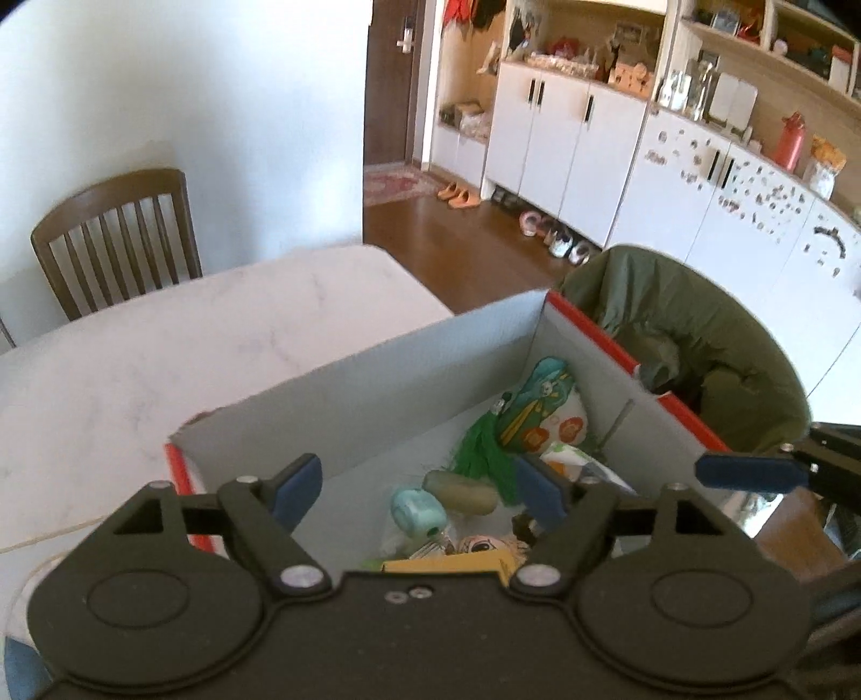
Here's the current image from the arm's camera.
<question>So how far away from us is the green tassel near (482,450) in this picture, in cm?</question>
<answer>approx. 30.3 cm</answer>
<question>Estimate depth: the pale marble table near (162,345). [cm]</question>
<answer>approx. 36.4 cm</answer>
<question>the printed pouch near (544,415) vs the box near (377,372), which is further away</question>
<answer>the printed pouch</answer>
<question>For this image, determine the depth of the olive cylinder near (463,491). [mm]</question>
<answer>approx. 250 mm</answer>
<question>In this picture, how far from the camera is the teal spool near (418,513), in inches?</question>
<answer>approx. 8.7 in</answer>
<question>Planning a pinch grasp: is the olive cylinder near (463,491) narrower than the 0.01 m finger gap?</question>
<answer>no</answer>
